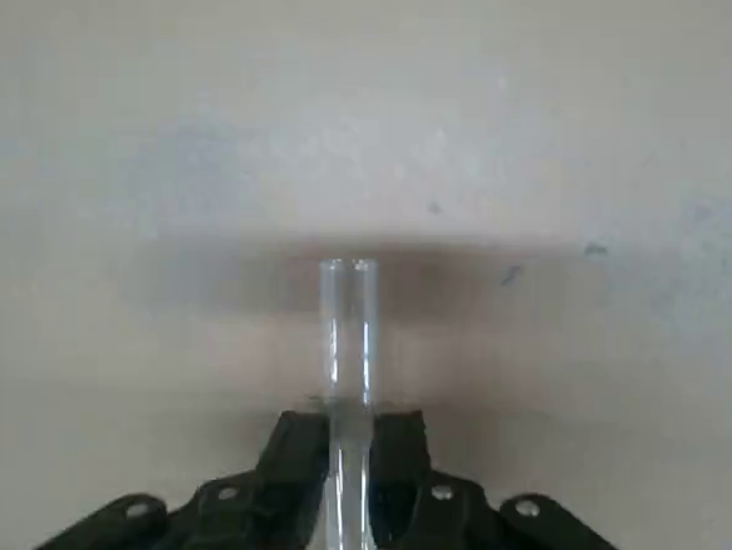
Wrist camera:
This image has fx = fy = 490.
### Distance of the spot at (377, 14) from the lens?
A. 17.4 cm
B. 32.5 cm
A. 17.4 cm

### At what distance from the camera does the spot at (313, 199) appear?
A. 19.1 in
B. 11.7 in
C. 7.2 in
C. 7.2 in

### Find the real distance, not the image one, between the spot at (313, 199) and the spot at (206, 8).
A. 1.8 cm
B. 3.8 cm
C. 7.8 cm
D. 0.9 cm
C. 7.8 cm

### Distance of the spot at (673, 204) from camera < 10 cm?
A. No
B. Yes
A. No

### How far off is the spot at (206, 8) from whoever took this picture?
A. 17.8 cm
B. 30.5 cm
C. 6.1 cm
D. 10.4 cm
A. 17.8 cm

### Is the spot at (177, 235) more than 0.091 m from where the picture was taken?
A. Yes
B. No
A. Yes

